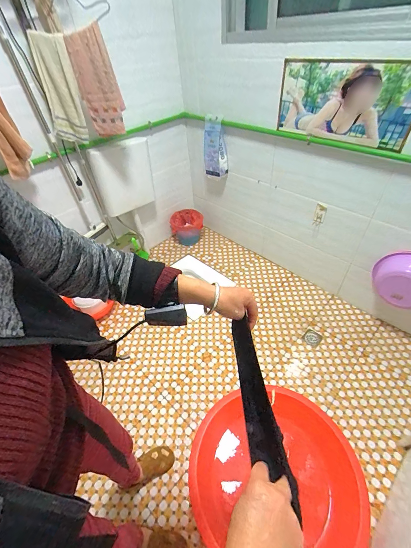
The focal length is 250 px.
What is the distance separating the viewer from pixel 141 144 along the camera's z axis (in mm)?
1559

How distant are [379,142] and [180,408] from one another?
1.463 m

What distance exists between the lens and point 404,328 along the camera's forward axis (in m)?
1.410

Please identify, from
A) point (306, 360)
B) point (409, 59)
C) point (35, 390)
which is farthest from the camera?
point (306, 360)

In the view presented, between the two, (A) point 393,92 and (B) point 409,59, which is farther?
(A) point 393,92

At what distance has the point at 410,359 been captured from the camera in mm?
1304

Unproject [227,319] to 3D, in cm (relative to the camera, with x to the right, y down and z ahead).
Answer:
(13.7, 28.0, 154.7)

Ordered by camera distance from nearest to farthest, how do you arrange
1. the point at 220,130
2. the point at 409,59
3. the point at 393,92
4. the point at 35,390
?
1. the point at 35,390
2. the point at 409,59
3. the point at 393,92
4. the point at 220,130

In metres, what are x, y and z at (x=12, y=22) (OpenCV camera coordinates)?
(-0.756, -0.984, 1.007)

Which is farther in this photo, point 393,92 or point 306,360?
point 306,360

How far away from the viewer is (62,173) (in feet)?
4.609

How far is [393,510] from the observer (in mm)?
916

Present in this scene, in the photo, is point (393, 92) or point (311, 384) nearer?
point (393, 92)

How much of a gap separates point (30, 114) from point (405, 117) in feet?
5.136

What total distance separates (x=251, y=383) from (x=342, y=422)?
1.010 metres

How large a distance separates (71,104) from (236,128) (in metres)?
0.877

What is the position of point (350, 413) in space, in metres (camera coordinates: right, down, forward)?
(0.666, 0.636, 1.152)

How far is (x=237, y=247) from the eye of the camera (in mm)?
2037

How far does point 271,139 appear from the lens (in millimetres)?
1384

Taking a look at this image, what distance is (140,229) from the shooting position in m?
1.854

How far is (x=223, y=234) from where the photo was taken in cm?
211.4

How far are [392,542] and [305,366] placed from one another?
2.127ft

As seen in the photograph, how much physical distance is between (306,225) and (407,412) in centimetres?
106.6
